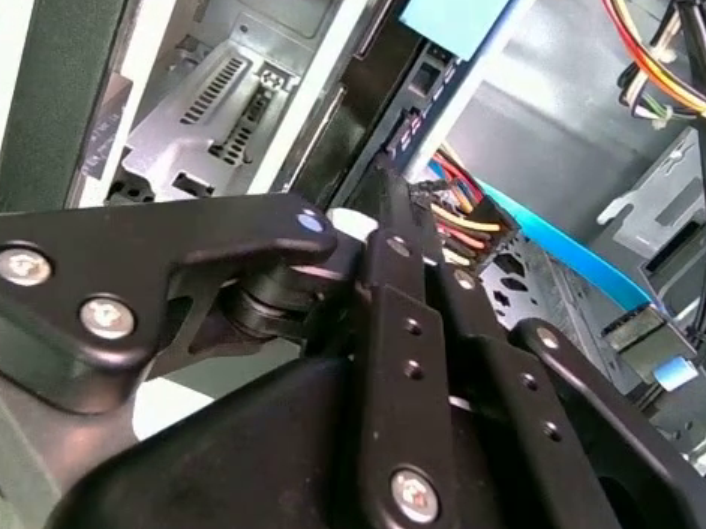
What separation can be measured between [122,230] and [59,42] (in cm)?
7.4

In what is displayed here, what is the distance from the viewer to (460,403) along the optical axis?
9.8 centimetres

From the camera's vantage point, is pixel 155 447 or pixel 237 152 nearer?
pixel 155 447

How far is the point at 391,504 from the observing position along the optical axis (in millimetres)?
62

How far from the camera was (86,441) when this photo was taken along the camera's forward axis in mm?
68

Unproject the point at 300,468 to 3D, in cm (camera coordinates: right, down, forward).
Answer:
(-0.6, 2.4, 7.0)

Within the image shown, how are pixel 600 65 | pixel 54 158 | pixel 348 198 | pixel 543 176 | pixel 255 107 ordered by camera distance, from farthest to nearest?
1. pixel 543 176
2. pixel 600 65
3. pixel 255 107
4. pixel 348 198
5. pixel 54 158

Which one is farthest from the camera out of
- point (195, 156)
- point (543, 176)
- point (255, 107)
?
point (543, 176)

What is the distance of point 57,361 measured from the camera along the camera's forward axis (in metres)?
0.066

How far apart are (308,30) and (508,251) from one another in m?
0.155

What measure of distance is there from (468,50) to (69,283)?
0.113 meters

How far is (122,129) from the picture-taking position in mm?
152

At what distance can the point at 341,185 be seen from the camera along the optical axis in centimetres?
17.3

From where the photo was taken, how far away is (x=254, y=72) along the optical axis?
0.281 m

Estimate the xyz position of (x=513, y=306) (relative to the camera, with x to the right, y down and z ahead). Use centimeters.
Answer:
(7.4, 1.9, 27.3)

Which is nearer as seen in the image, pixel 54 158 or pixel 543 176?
pixel 54 158

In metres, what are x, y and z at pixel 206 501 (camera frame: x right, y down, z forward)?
(-0.015, 0.024, 0.061)

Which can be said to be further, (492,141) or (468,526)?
(492,141)

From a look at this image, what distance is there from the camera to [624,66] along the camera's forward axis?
30.0 centimetres

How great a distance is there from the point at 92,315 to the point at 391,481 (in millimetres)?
40

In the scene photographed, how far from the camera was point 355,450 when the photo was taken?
0.225 feet

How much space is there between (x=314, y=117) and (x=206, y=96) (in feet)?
0.292

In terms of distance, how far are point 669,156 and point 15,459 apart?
27.0cm
